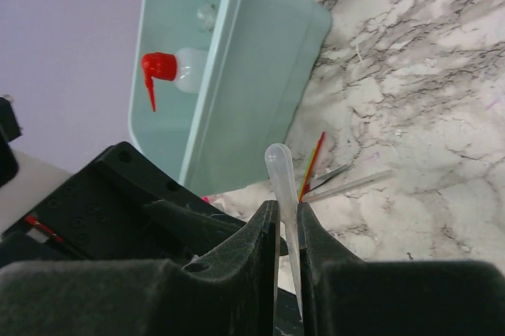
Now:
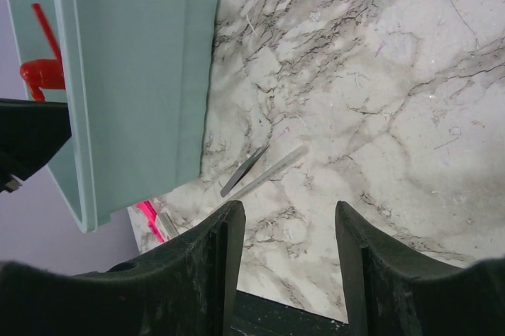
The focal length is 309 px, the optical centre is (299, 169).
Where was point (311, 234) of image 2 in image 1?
[379, 252]
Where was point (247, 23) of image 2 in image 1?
[356, 53]
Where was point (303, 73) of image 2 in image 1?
[406, 108]
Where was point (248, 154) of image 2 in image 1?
[328, 168]
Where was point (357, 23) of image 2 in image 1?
[474, 77]
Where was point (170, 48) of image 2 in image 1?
[283, 64]
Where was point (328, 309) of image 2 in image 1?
hidden
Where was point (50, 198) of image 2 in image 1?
hidden
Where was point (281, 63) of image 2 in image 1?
[384, 95]
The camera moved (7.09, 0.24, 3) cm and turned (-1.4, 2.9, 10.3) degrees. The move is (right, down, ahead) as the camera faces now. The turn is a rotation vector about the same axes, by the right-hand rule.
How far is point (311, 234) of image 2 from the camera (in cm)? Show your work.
In image 1: (379, 252)
Lens distortion: small
Without the rotation = (379, 252) rotated by (1.4, -2.9, -10.3) degrees = (375, 229)
Shift in x = 375 - 311 = 64 px
Pixels from centre = 375 - 299 = 76 px
Depth = (focal length * move right - pixels from centre * move ahead) / shift = (309 * 7.09 - 76 * 3) / 64 = (2190.81 - 228) / 64 = 1962.81 / 64 = 30.7 cm
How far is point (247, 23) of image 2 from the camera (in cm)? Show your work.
In image 1: (356, 53)
Lens distortion: small
Without the rotation = (356, 53) rotated by (1.4, -2.9, -10.3) degrees = (318, 38)
Shift in x = 318 - 247 = 71 px
Pixels from centre = 318 - 299 = 19 px
Depth = (focal length * move right - pixels from centre * move ahead) / shift = (309 * 7.09 - 19 * 3) / 71 = (2190.81 - 57) / 71 = 2133.81 / 71 = 30.1 cm
